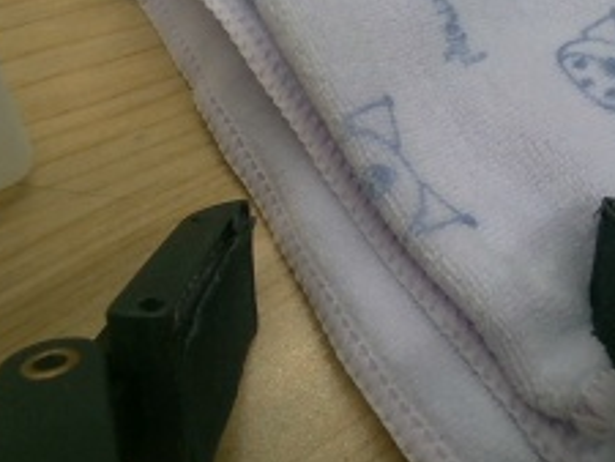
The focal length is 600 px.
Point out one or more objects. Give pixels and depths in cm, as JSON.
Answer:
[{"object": "towel", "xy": [550, 47], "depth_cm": 10.0}]

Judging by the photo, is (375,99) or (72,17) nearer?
(375,99)

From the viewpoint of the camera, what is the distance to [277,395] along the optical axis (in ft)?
0.33

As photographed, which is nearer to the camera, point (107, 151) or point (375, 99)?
point (375, 99)

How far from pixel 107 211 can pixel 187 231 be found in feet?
0.12

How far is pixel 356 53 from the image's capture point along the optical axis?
0.305 feet

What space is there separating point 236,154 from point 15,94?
0.05m

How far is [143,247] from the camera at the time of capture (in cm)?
11.2

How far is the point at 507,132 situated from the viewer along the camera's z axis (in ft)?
0.30

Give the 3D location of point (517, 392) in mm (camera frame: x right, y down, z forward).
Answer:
(29, 22, 80)

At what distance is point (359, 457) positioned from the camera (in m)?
0.10

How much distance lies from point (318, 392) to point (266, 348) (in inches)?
0.46

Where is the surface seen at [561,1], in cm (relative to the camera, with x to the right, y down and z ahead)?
(4.8, -4.3, 10.5)

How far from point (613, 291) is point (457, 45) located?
0.154 feet

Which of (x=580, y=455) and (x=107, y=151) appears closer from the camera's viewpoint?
(x=580, y=455)

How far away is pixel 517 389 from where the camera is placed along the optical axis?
80 millimetres

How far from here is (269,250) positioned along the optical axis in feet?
0.36

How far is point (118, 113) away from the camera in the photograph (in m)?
0.13
